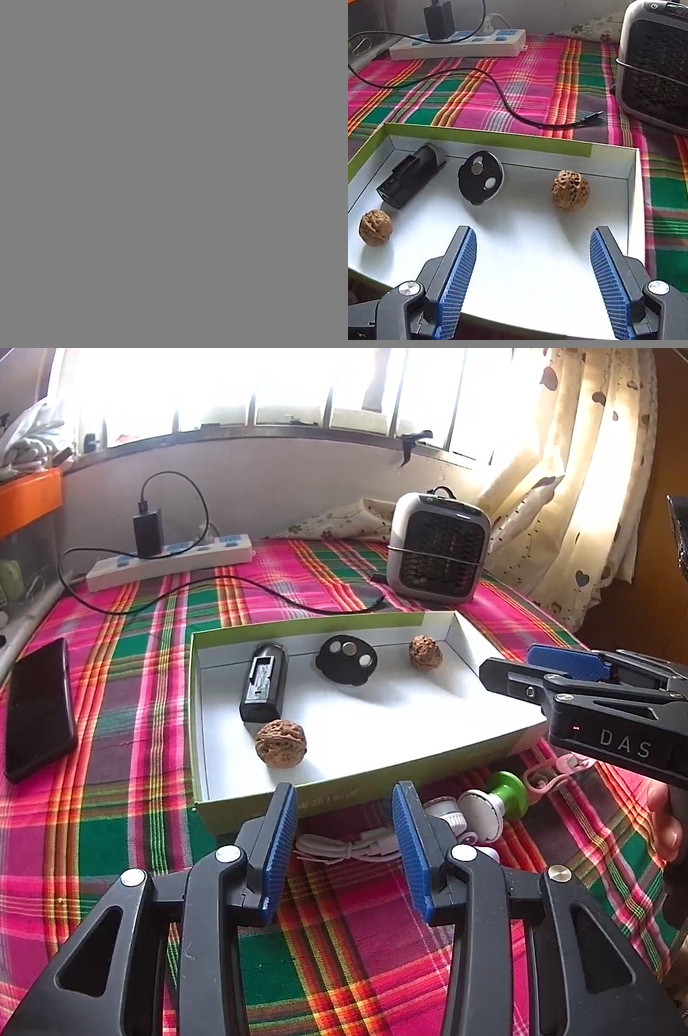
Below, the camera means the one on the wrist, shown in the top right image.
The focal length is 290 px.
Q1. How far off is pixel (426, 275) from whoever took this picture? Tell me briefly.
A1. Around 8.7cm.

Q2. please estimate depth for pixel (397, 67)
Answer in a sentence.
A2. The depth is 46.0cm.

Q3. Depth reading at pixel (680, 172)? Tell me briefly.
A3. Maybe 23.7cm.

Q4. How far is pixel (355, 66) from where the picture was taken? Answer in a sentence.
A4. The depth is 50.6cm.

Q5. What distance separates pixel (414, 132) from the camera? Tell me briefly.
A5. Looks like 26.1cm.

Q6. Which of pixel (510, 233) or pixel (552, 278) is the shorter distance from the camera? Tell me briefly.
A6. Pixel (552, 278).

